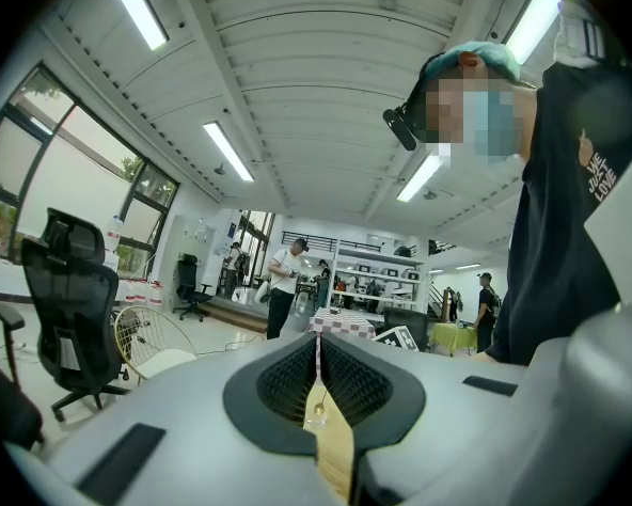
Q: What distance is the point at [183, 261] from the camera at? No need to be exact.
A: 2.77 metres
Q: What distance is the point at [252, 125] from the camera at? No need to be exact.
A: 1.79 metres
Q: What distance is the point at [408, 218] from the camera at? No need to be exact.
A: 3.71 metres
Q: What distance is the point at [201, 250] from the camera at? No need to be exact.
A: 3.36 metres
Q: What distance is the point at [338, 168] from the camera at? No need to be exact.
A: 2.48 metres
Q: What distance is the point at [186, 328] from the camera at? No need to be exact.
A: 2.08 metres
